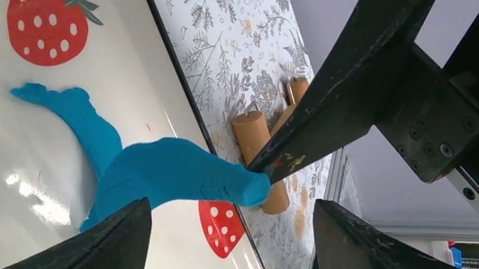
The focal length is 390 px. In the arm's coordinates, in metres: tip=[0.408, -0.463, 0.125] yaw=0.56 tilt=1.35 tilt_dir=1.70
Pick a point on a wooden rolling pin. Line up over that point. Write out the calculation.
Wooden rolling pin: at (250, 123)
Spot straight below the gripper: (59, 217)
Offset right in the picture ~ 0.174 m
Offset up in the picture ~ 0.096 m
Picture right, in the arm's axes = (cos(yaw), sin(yaw)) = (cos(0.56), sin(0.56)) = (0.847, 0.531)
Picture up, in the arm's axes = (-sin(yaw), cos(yaw)) = (-0.531, 0.847)
Move = offset right * picture right + offset up * picture up = 0.174 * (0.847, 0.531) + 0.096 * (-0.531, 0.847) = (0.096, 0.174) m
New position = tip + move = (0.408, -0.463) + (0.096, 0.174) = (0.504, -0.289) m
Distance to move = sqrt(0.096**2 + 0.174**2) = 0.199 m
Lined up to begin with (within 0.02 m)? 0.199 >= 0.02, so no
